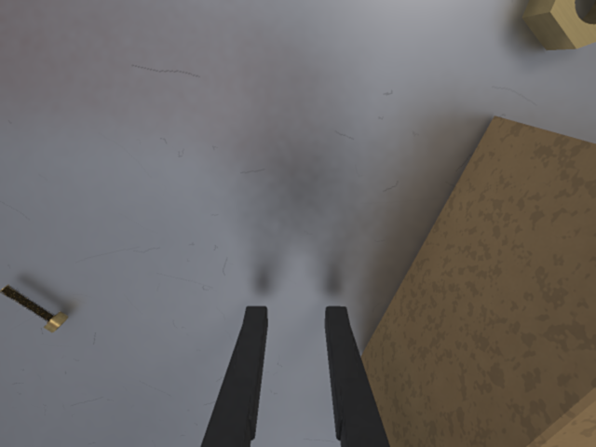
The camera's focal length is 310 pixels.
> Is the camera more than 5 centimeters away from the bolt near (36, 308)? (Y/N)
Y
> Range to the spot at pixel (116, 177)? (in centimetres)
~9.8 centimeters
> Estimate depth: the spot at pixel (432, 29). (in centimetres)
~7.8 centimeters
